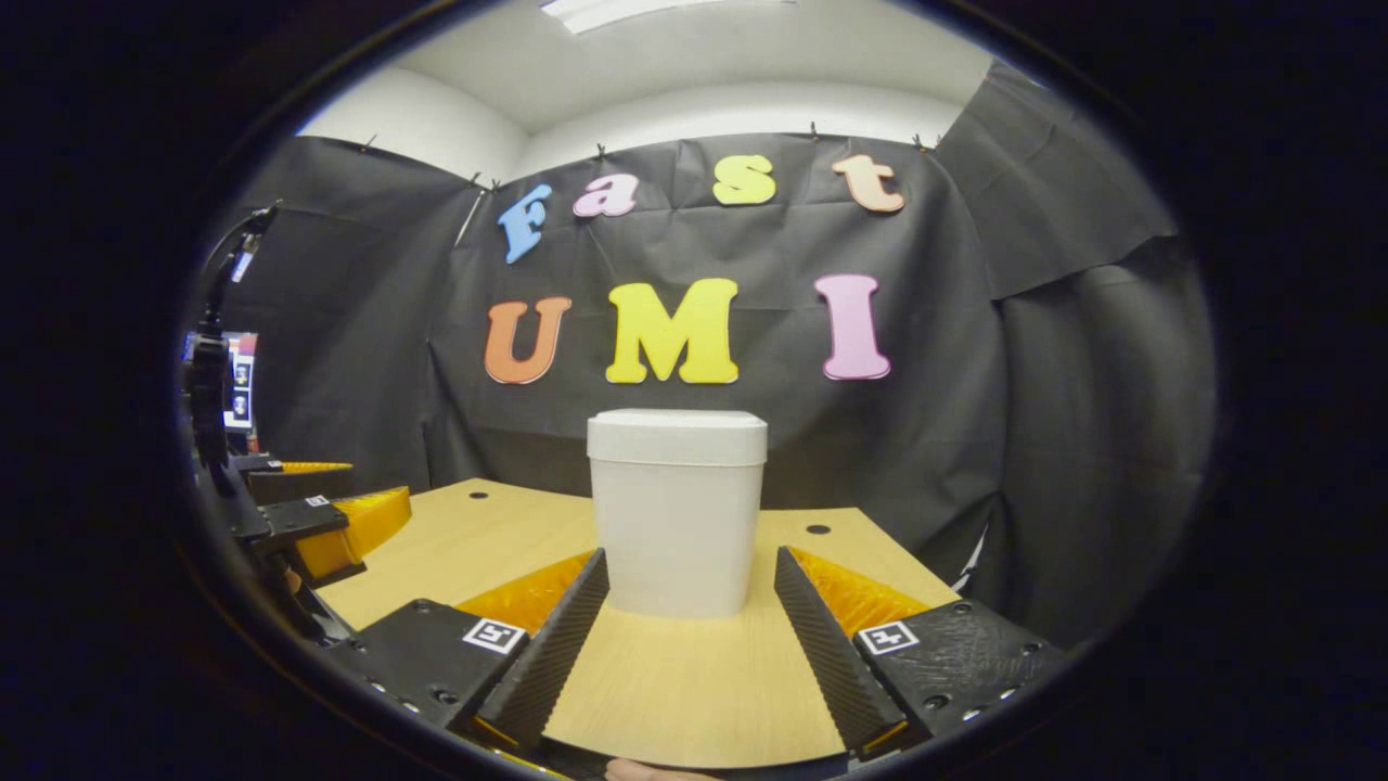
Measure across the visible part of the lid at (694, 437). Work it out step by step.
True size ≈ 19.1 cm
Opposite edges: (588, 435), (766, 439)
Size in the image = √((766 - 588)² + (439 - 435)²) = 178 px
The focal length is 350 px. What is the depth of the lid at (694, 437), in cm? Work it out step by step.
Depth = focal length · true size / size in the image = 350 · 19.1 / 178 = 37.6 cm
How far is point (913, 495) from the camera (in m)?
0.737
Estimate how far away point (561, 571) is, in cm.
12.6
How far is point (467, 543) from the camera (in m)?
0.503
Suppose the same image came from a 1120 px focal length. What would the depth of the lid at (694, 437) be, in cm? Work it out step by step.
Depth = focal length · true size / size in the image = 1120 · 19.1 / 178 = 120.2 cm
